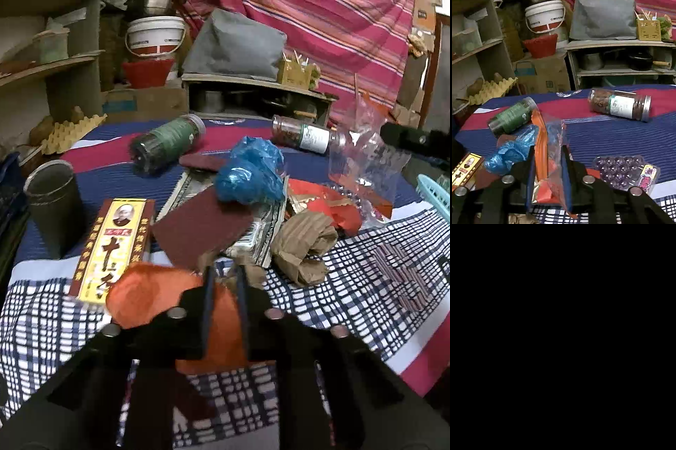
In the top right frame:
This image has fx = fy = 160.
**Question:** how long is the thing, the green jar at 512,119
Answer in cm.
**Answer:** 13.0 centimetres

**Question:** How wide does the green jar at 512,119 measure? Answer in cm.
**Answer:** 5.6 centimetres

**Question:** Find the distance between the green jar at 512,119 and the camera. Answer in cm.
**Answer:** 37.3 centimetres

